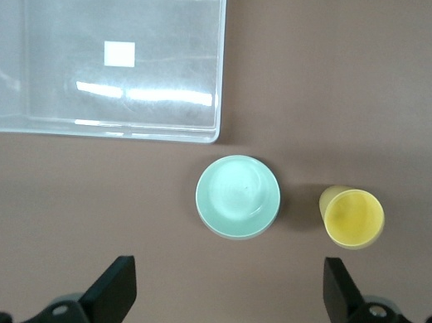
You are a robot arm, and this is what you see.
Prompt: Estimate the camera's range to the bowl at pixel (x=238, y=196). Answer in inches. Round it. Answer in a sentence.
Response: From the viewpoint of this photo, the bowl at pixel (x=238, y=196) is 19 in away.

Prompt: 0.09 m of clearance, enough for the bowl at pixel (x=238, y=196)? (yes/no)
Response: no

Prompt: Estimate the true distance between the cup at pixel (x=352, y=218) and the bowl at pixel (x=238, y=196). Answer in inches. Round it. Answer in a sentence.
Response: Measured point to point, the cup at pixel (x=352, y=218) and the bowl at pixel (x=238, y=196) are 7 in apart.

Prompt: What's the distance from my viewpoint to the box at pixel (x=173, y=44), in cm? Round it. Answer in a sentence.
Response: Along the camera's viewing axis, the box at pixel (x=173, y=44) is 47 cm out.

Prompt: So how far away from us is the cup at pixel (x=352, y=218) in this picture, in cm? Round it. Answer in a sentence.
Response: The distance between the lens and the cup at pixel (x=352, y=218) is 48 cm.

